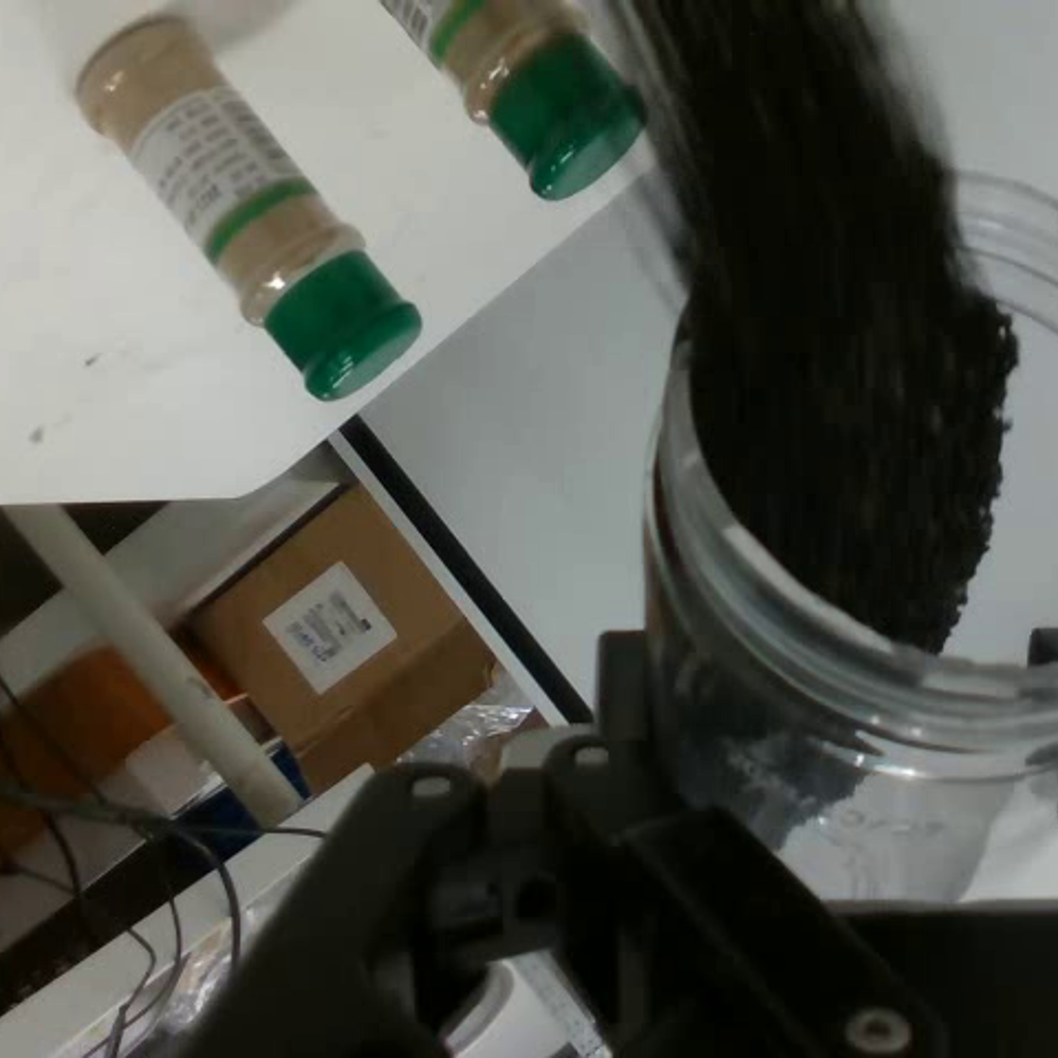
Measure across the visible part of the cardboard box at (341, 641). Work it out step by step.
Real size ~ 22.7 cm
Endpoints: (273, 553), (418, 740)
Size in pixels = sqrt((418 - 273)**2 + (740 - 553)**2) = 237 px
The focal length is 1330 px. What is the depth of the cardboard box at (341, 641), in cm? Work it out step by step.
Depth = focal length * real size / size in pixels = 1330 * 22.7 / 237 = 127.4 cm
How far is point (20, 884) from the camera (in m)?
1.251
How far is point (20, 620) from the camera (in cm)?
123.9
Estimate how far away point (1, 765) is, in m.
1.185
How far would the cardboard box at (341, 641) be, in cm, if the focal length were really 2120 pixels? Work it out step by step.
Depth = focal length * real size / size in pixels = 2120 * 22.7 / 237 = 203.1 cm
